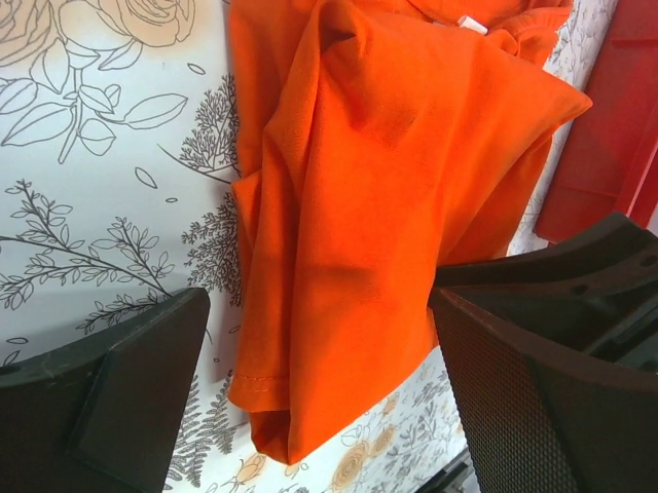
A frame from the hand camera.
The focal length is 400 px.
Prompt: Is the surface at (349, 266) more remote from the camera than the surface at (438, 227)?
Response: No

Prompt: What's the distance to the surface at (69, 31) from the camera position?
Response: Depth: 98 mm.

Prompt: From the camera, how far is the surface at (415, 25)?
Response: That's 134 mm.

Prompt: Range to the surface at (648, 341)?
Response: It's 198 mm away.

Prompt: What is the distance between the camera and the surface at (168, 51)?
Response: I'd estimate 116 mm.

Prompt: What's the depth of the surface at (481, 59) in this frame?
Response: The depth is 178 mm.

